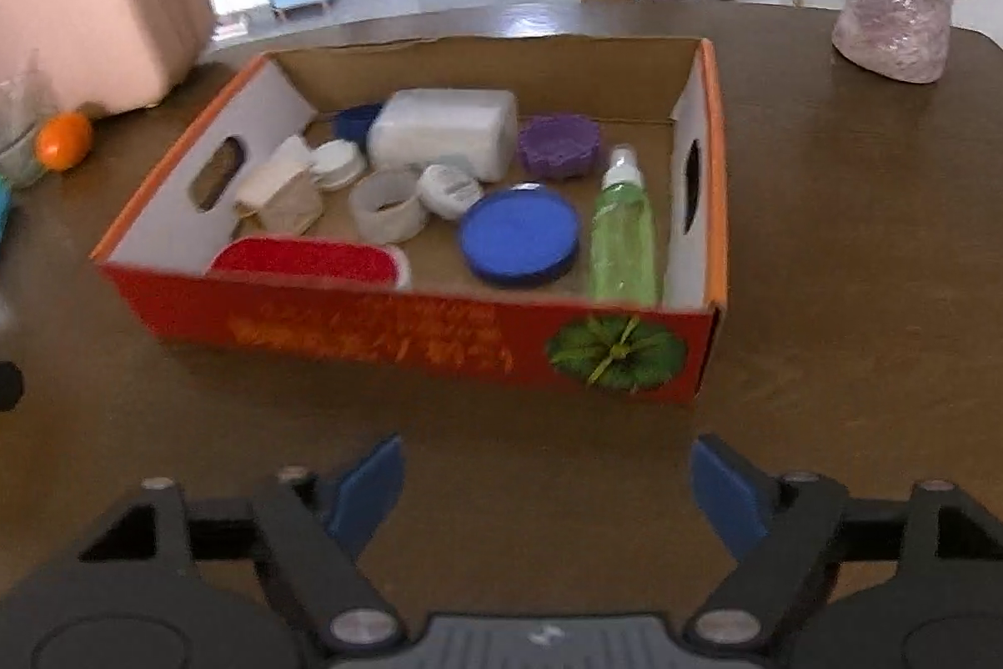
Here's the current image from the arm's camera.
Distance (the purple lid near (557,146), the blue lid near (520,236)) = 75 mm.
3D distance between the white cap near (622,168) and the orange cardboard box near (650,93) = 87 mm.
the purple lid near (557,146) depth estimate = 377 mm.
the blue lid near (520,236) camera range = 339 mm.
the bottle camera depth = 306 mm.
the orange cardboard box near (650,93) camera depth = 402 mm.
